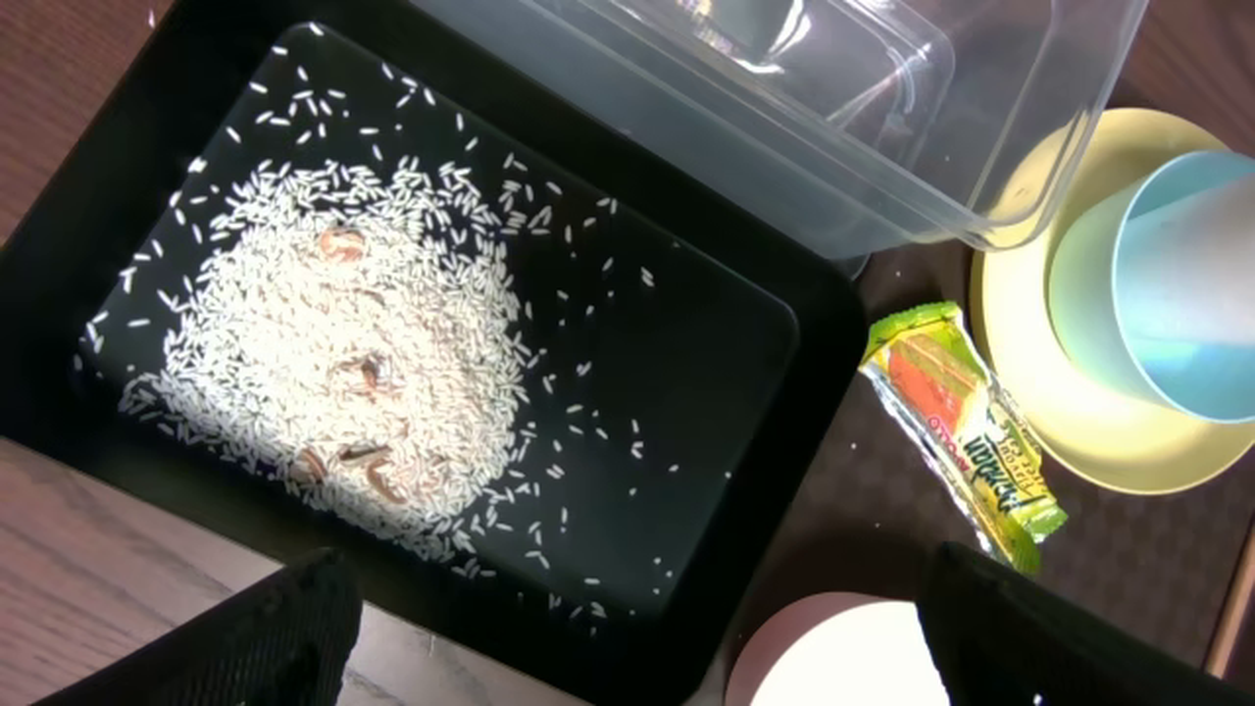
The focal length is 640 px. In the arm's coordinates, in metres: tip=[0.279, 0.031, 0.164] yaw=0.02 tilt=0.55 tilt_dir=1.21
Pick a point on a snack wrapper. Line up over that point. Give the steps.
Snack wrapper: pixel (944, 395)
Where the gripper would land: (536, 455)
Error right in the image: about 0.186 m
Error up in the image: about 0.025 m
Image right, in the arm's axes = (cos(yaw), sin(yaw)) = (cos(0.02), sin(0.02)) = (1.000, 0.020)
Image up, in the arm's axes = (-sin(yaw), cos(yaw)) = (-0.020, 1.000)
Move = error right * image right + error up * image up = 0.186 * (1.000, 0.020) + 0.025 * (-0.020, 1.000) = (0.185, 0.029) m
Target = tip + move = (0.279, 0.031) + (0.185, 0.029) = (0.464, 0.060) m
Distance to move = sqrt(0.185^2 + 0.029^2) = 0.187 m
Lined up to begin with (within 0.02 m)? 0.187 >= 0.02, so no
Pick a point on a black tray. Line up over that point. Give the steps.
Black tray: pixel (720, 350)
Where the gripper would land: (536, 455)
Error right in the image: about 0.079 m
Error up in the image: about 0.044 m
Image right, in the arm's axes = (cos(yaw), sin(yaw)) = (cos(0.02), sin(0.02)) = (1.000, 0.020)
Image up, in the arm's axes = (-sin(yaw), cos(yaw)) = (-0.020, 1.000)
Move = error right * image right + error up * image up = 0.079 * (1.000, 0.020) + 0.044 * (-0.020, 1.000) = (0.078, 0.046) m
Target = tip + move = (0.279, 0.031) + (0.078, 0.046) = (0.357, 0.077) m
Distance to move = sqrt(0.078^2 + 0.046^2) = 0.091 m
Lined up to begin with (within 0.02 m)? 0.091 >= 0.02, so no
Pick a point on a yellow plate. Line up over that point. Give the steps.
Yellow plate: pixel (1134, 448)
Where the gripper would land: (536, 455)
Error right in the image: about 0.296 m
Error up in the image: about -0.001 m
Image right, in the arm's axes = (cos(yaw), sin(yaw)) = (cos(0.02), sin(0.02)) = (1.000, 0.020)
Image up, in the arm's axes = (-sin(yaw), cos(yaw)) = (-0.020, 1.000)
Move = error right * image right + error up * image up = 0.296 * (1.000, 0.020) + (-0.001) * (-0.020, 1.000) = (0.296, 0.005) m
Target = tip + move = (0.279, 0.031) + (0.296, 0.005) = (0.575, 0.036) m
Distance to move = sqrt(0.296^2 + 0.005^2) = 0.296 m
Lined up to begin with (within 0.02 m)? 0.296 >= 0.02, so no
